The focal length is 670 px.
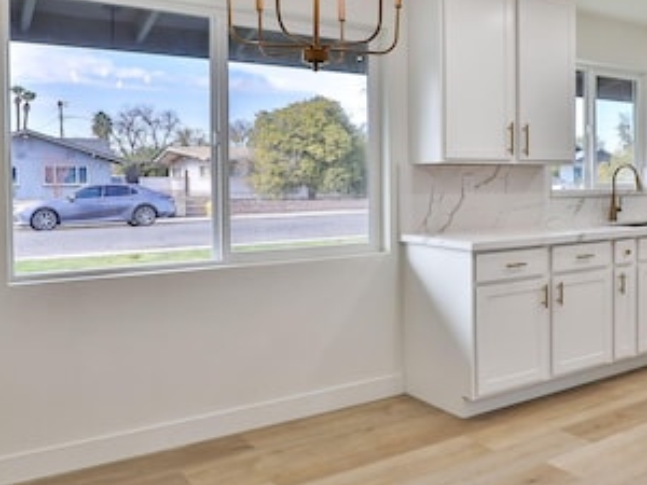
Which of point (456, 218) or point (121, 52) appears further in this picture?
point (456, 218)

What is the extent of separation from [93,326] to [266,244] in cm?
89

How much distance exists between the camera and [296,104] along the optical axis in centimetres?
371

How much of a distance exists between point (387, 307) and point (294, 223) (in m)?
0.74

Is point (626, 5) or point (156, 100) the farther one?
point (626, 5)

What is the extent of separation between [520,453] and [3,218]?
2.48 metres

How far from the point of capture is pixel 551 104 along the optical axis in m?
4.00

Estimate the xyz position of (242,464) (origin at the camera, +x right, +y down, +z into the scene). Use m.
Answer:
(-0.33, 0.99, 3.22)

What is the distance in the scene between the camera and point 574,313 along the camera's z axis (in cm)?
377

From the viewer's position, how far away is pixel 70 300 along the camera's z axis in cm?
327

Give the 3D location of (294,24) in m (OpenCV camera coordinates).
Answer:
(-0.14, -1.17, 3.61)

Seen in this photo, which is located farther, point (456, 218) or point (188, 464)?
point (456, 218)

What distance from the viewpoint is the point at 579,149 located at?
465 centimetres

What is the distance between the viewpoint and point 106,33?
3.32 m

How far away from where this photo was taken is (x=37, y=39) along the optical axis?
10.5 feet

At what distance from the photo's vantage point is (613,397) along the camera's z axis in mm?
3706

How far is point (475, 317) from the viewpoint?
344cm

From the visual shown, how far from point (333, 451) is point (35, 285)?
1.50 m

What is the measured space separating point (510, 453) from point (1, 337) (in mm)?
2258

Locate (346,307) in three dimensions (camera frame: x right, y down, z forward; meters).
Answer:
(0.15, 0.36, 3.84)

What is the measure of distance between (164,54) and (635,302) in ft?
10.2
